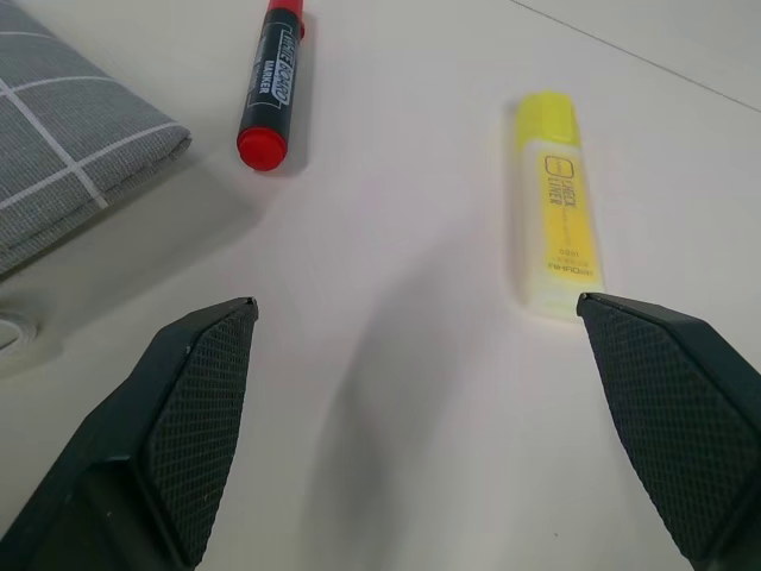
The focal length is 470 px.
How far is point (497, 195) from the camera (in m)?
0.193
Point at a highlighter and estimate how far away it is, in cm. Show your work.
Position in the image: (555, 200)
Opposite edges: (520, 207), (588, 204)
Apparent size = √((588 − 520)² + (207 − 204)²) = 68 px
Actual size ≈ 2.6 cm
Depth = focal length × actual size / apparent size = 470 × 2.6 / 68 = 18.0 cm
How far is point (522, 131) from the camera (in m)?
0.206
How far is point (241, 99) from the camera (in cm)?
20.6
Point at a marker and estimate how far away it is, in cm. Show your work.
Position in the image: (271, 81)
Opposite edges: (249, 81), (294, 88)
Apparent size = √((294 − 249)² + (88 − 81)²) = 46 px
Actual size ≈ 1.8 cm
Depth = focal length × actual size / apparent size = 470 × 1.8 / 46 = 18.4 cm
